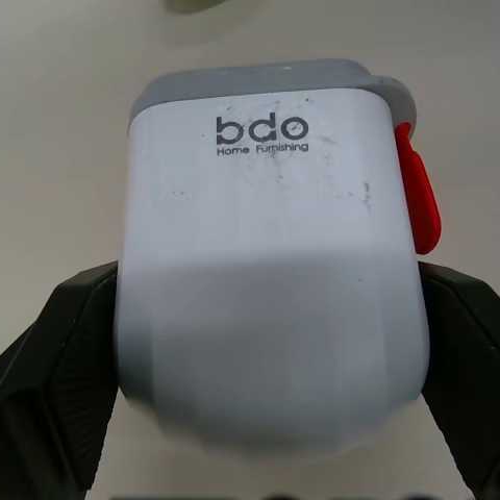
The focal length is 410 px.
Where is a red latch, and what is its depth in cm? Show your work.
Location: (417, 202)
Endpoints: (408, 123), (431, 250)
Span in the image = sqrt((431 - 408)^2 + (250 - 123)^2) = 129 px
True span ≈ 3.1 cm
Depth = focal length * true span / span in the image = 410 * 3.1 / 129 = 9.9 cm
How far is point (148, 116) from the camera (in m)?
0.092
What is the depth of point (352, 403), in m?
0.070
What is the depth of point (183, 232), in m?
0.079
